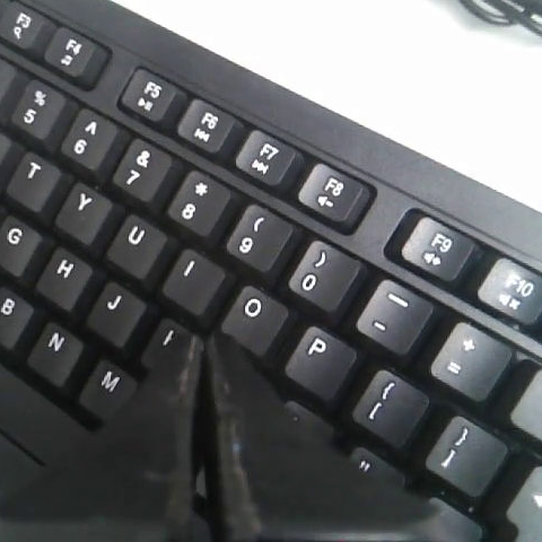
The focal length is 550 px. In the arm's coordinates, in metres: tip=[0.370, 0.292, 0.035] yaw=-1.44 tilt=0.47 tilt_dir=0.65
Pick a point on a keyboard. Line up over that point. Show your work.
Keyboard: at (75, 192)
Where the gripper would land: (225, 381)
Gap right in the picture ≈ -0.046 m
Gap up in the picture ≈ 0.051 m
Picture right, in the arm's axes = (cos(yaw), sin(yaw)) = (cos(-1.44), sin(-1.44)) = (0.130, -0.991)
Picture up, in the arm's axes = (-sin(yaw), cos(yaw)) = (0.991, 0.130)
Move = gap right × picture right + gap up × picture up = -0.046 × (0.130, -0.991) + 0.051 × (0.991, 0.130) = (0.045, 0.052) m
New position = tip + move = (0.370, 0.292) + (0.045, 0.052) = (0.415, 0.344) m
Distance to move = √(0.045² + 0.052²) = 0.069 m
Lined up before the move (within 0.02 m)? 0.069 ≥ 0.02, so no
